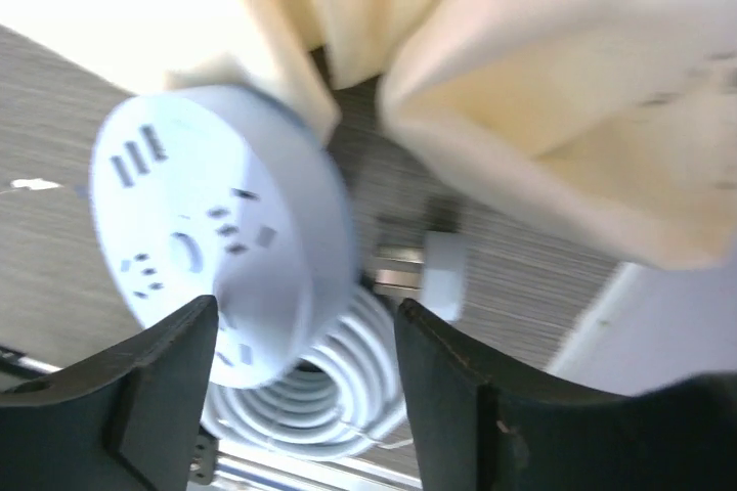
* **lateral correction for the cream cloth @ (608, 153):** right
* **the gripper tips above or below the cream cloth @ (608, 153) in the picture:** below
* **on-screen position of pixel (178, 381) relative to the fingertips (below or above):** below
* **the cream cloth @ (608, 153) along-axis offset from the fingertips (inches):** 1.8
